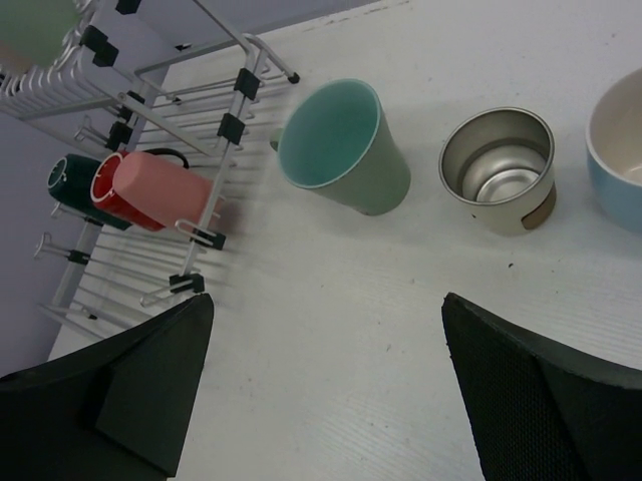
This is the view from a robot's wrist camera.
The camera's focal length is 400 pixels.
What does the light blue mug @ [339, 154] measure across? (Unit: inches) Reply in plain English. I'd say 3.9 inches.
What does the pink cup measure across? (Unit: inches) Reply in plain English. I'd say 2.5 inches.
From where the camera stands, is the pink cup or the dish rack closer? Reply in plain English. The dish rack is nearer the lens.
